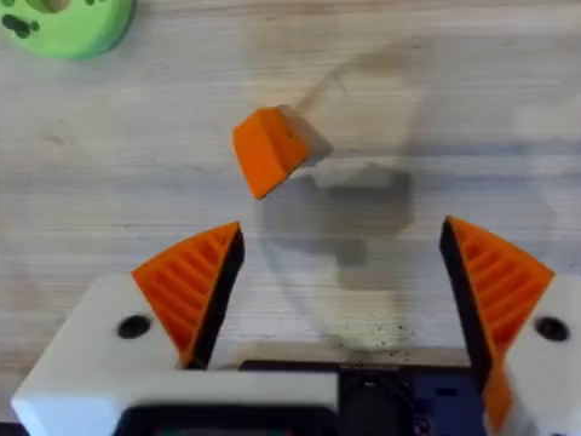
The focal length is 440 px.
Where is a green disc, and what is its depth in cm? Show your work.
Location: (75, 32)
Edges: (3, 29), (125, 29)
Apparent size = 125 - 3 = 122 px
True size ≈ 7.3 cm
Distance from the camera = focal length · true size / apparent size = 440 · 7.3 / 122 = 26.3 cm
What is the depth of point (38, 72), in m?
0.30
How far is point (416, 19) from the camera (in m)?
0.27
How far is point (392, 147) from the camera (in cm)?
29.2
